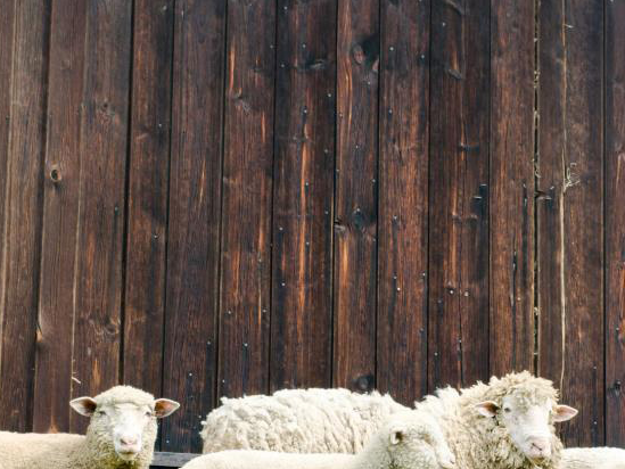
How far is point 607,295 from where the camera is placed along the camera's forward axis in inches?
410

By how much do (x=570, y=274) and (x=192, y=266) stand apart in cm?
271

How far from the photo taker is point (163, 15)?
10397 millimetres

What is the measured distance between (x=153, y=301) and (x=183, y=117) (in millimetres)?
1318

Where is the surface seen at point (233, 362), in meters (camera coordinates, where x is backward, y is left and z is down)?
(-10.01, 0.54, 0.88)

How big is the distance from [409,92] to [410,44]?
13.9 inches

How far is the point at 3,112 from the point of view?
1014 cm

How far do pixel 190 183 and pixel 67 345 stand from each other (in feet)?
4.63

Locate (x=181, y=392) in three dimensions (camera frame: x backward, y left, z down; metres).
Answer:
(-9.91, 0.89, 1.07)

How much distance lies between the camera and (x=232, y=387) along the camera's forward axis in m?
9.97

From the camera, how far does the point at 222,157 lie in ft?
33.8

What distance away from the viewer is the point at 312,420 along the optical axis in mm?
9152

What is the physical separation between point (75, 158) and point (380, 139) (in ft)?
7.06

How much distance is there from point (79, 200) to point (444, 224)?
2.57 m

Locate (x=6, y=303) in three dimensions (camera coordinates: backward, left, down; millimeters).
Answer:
(-9884, 2062, 466)

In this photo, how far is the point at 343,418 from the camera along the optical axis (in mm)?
9245

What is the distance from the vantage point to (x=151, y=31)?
34.0 ft

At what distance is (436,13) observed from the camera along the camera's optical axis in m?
10.6
